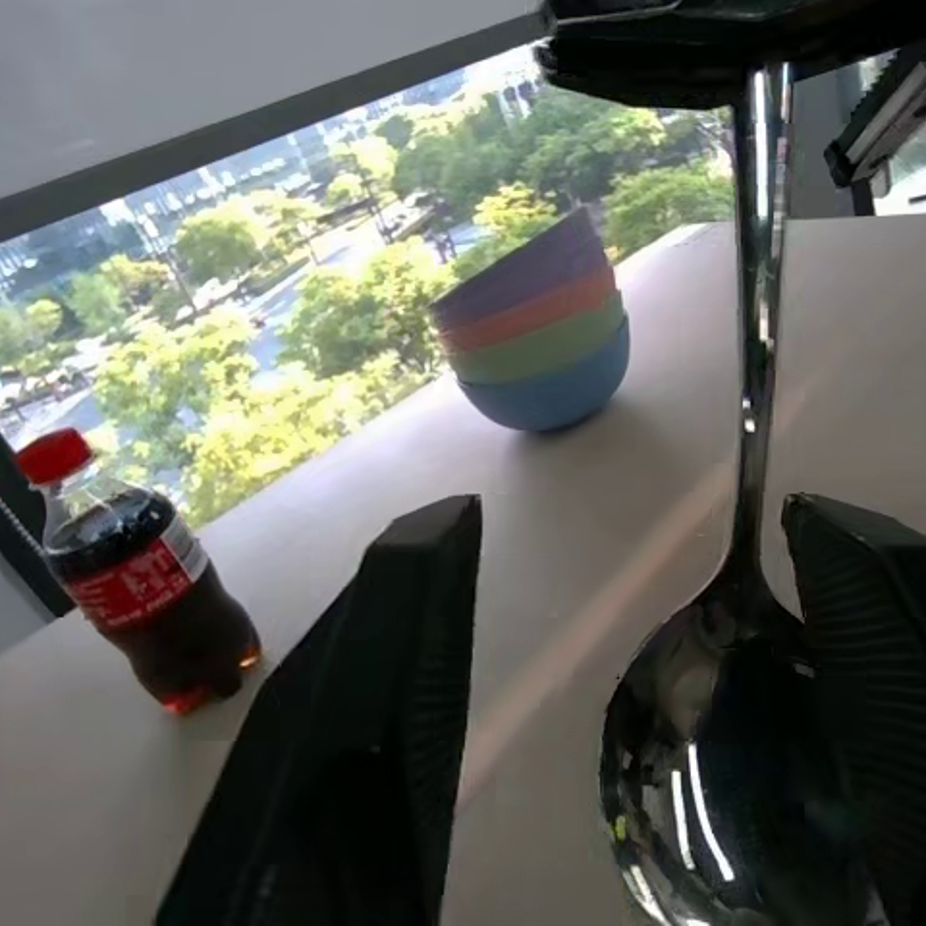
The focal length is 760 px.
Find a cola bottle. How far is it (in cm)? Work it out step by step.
Pixel: (122, 550)
Edges: (43, 437), (223, 697)
Size in the image = sqrt((223 - 43)^2 + (697 - 437)^2) = 316 px
Real size ≈ 14.8 cm
Depth = focal length * real size / size in the image = 760 * 14.8 / 316 = 35.6 cm
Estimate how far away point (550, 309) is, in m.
0.451
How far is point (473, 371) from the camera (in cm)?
48.8
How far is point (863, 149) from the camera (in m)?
0.158
